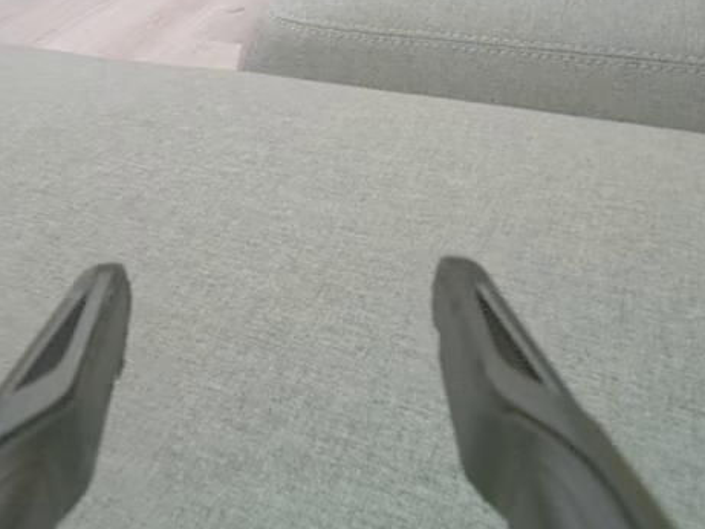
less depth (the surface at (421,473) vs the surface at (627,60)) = the surface at (421,473)
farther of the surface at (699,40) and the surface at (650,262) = the surface at (699,40)
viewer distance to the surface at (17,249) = 0.27 m
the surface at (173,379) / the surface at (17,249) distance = 0.10 m
